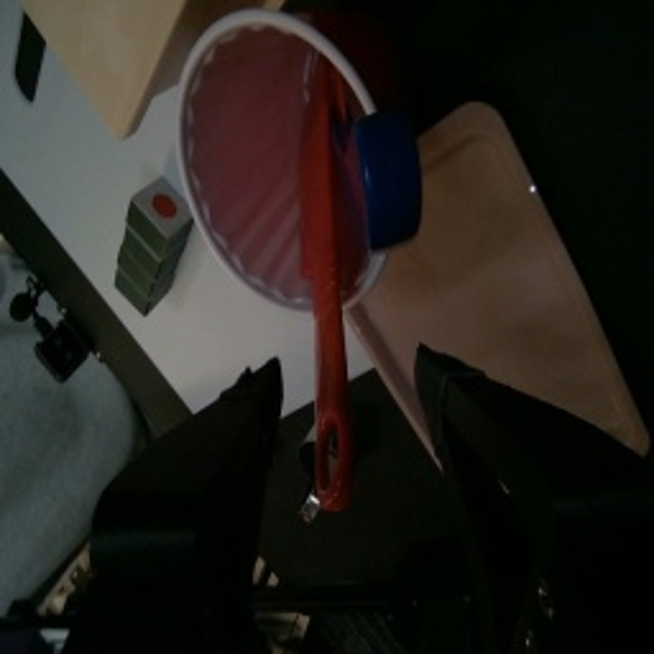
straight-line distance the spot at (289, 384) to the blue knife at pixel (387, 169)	31.5 cm.
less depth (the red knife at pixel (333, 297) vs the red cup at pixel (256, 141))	The red knife.
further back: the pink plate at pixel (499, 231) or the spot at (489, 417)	The pink plate at pixel (499, 231).
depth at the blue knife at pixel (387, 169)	9.5 cm.
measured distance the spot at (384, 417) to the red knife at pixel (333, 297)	22.5 cm.
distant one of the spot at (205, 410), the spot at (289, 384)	The spot at (289, 384).
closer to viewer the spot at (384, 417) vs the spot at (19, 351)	The spot at (384, 417).
